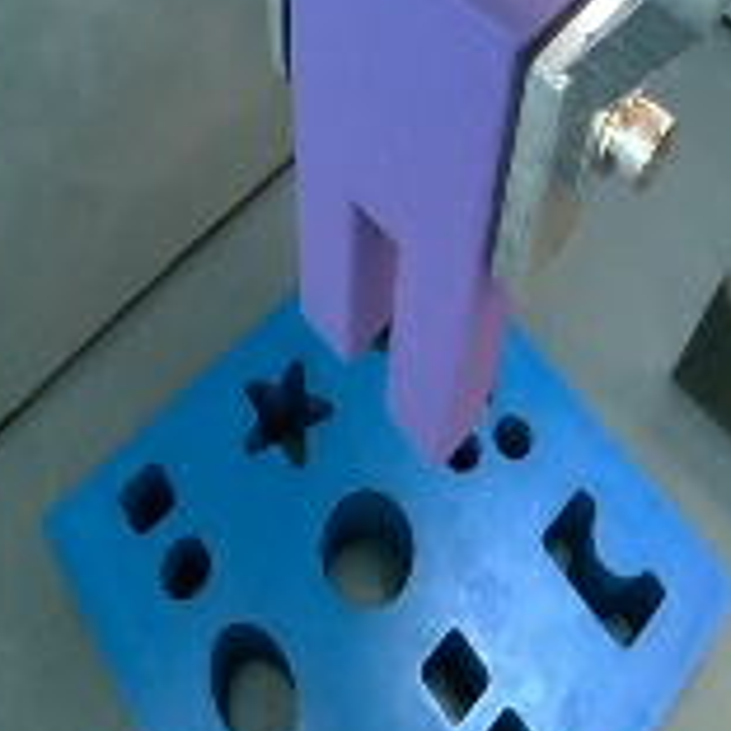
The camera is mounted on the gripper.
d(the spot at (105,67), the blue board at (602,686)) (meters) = 0.353
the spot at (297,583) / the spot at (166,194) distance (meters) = 0.208
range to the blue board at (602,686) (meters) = 0.317
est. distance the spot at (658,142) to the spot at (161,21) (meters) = 0.381
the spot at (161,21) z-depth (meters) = 0.428
